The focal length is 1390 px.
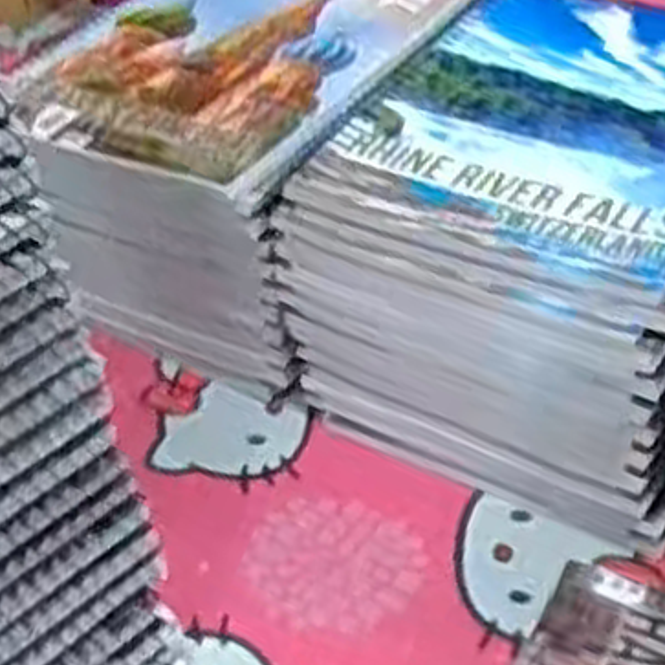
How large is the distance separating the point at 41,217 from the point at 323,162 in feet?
0.56

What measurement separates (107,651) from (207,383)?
177 millimetres

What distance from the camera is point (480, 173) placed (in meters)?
0.52

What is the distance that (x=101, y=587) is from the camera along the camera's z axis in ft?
1.46

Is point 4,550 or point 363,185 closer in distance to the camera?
point 4,550

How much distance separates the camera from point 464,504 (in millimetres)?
551

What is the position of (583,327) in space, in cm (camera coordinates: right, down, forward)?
(8.6, -0.2, 48.2)

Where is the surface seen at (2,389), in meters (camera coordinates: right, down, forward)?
(-0.092, 0.016, 0.388)

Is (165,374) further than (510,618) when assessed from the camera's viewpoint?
Yes

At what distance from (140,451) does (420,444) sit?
11.6 centimetres

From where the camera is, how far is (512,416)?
0.53 m

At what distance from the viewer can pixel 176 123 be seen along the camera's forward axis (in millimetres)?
560

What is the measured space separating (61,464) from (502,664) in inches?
6.93

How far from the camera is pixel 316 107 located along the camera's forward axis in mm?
556

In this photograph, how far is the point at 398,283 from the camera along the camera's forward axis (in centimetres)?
51.6

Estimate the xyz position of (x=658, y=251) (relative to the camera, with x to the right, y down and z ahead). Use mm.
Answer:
(110, -27, 471)

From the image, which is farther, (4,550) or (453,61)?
(453,61)

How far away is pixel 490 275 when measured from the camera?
0.49 meters

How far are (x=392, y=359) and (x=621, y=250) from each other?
4.48 inches

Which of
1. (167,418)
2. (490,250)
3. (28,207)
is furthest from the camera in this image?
(167,418)

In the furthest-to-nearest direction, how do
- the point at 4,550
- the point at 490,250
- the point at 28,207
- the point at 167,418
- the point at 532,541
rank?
1. the point at 167,418
2. the point at 532,541
3. the point at 490,250
4. the point at 4,550
5. the point at 28,207

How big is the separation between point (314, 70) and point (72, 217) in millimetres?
120

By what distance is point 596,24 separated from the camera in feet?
1.96
